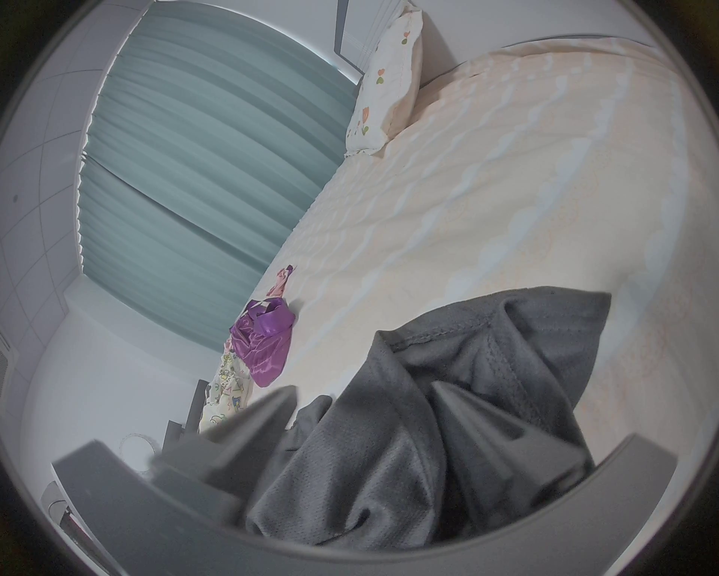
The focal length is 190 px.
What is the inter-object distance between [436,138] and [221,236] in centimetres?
174.0

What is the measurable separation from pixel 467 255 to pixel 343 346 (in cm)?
13.3

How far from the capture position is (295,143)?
110.6 centimetres

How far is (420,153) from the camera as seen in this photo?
0.25 meters

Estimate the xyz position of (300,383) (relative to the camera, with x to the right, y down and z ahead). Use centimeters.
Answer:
(-6.8, 11.2, 21.0)

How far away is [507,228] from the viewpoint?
10.2 cm

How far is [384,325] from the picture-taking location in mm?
152

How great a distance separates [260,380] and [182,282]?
210.3 centimetres

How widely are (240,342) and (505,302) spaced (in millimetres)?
488

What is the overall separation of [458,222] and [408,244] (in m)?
0.05

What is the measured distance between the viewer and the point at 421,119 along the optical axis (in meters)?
0.33

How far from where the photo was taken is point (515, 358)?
0.06 meters

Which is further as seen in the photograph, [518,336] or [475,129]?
[475,129]

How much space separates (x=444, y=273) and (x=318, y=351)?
157 millimetres

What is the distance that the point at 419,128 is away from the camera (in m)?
0.31

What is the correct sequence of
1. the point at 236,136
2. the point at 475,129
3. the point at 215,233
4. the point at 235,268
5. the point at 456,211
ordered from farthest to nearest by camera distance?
the point at 235,268 → the point at 215,233 → the point at 236,136 → the point at 475,129 → the point at 456,211

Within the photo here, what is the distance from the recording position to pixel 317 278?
0.32 meters

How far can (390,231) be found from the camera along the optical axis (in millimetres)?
211

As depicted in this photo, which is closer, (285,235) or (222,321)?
(285,235)

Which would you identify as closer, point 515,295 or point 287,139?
point 515,295

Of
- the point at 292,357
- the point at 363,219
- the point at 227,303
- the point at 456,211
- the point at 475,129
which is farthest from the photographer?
the point at 227,303

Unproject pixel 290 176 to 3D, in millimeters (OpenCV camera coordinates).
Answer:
(-496, -810, 1241)

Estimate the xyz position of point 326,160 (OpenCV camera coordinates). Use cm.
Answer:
(-23.0, -90.7, 122.2)
